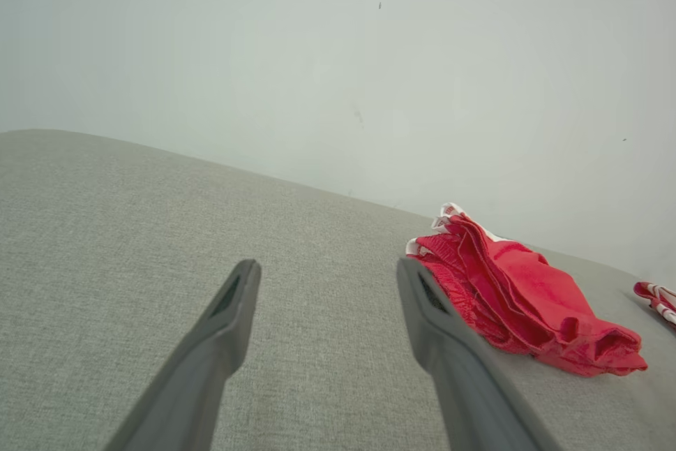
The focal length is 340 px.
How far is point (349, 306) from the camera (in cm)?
25.7
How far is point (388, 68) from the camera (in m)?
0.576
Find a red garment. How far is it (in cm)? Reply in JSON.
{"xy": [517, 299], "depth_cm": 25.1}
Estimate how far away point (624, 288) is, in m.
0.480
